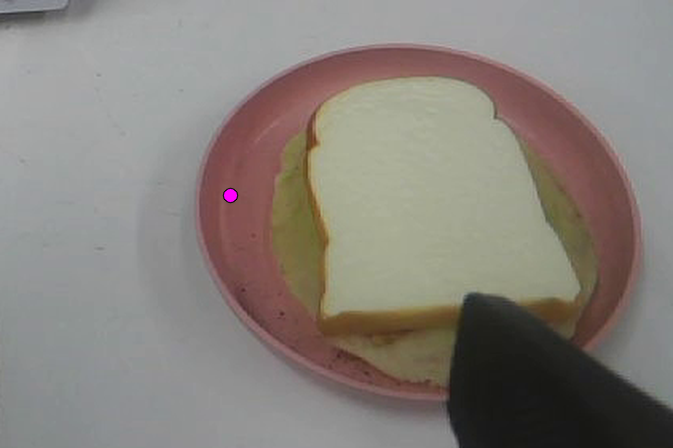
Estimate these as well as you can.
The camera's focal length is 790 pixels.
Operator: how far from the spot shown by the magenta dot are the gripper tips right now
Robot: About 30.8 centimeters.
